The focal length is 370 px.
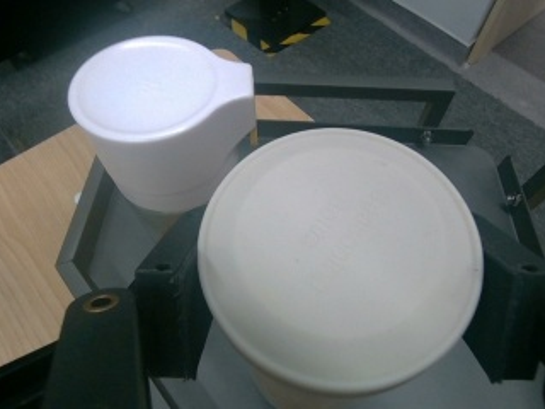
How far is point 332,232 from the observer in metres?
0.080

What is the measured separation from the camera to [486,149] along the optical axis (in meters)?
1.328

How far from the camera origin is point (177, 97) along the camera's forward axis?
16.3 centimetres

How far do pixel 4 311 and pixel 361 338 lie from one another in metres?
0.473

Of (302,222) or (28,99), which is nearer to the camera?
(302,222)

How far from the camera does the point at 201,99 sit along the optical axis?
162 millimetres

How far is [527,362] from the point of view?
71 millimetres

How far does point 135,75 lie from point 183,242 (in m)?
0.117

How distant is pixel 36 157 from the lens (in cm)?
53.0

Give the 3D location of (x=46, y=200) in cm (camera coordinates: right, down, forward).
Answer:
(-28.8, -0.5, 49.1)

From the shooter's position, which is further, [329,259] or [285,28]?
[285,28]

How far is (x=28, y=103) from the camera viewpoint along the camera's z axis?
1.373 metres

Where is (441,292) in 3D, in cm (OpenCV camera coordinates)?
(3.4, 1.8, 7.2)

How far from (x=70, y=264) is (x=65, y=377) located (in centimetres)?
23.5

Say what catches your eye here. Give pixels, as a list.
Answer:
- orange-filled glass spice jar [339,271]

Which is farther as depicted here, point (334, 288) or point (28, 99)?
point (28, 99)

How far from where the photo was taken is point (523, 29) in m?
1.679

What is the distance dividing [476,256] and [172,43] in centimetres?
16.4
